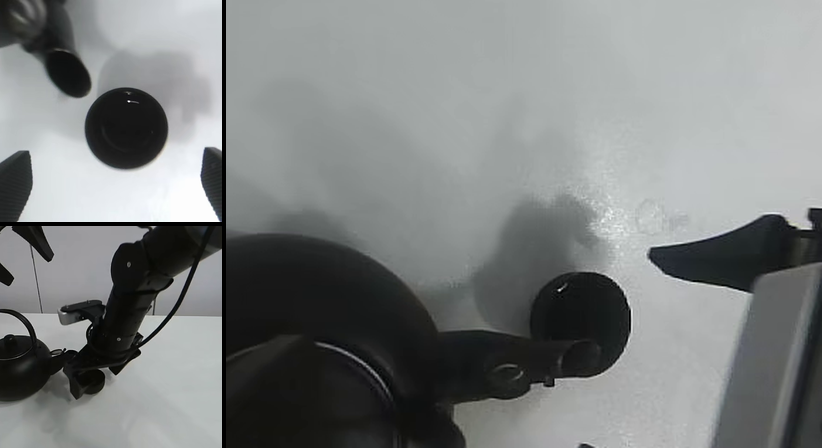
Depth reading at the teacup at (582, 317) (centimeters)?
It's 36.8 cm away.
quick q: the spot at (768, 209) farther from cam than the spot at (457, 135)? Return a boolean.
True
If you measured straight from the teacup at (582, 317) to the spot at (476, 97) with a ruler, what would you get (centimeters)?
Somewhere around 10.5 cm.
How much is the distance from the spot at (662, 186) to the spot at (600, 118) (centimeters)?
They're about 4.7 cm apart.
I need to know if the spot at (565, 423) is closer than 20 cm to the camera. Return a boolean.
False
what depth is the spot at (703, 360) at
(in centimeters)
42.5 cm, roughly.
